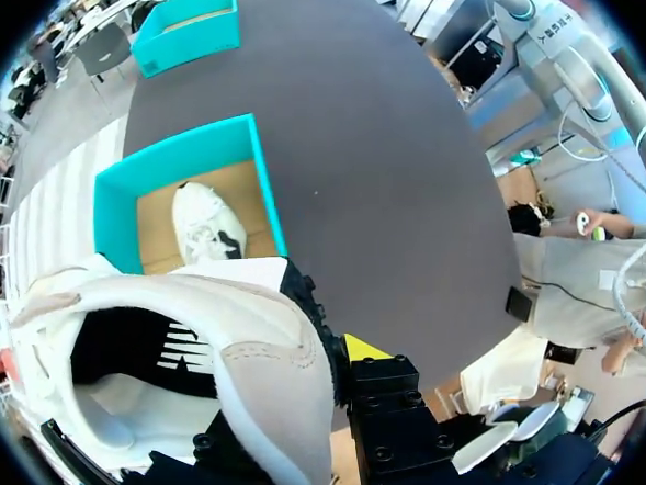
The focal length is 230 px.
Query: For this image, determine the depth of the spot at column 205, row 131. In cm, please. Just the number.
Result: 28.2
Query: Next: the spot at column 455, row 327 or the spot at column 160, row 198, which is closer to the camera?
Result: spot at column 160, row 198
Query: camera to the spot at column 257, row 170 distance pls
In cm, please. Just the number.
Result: 41.7
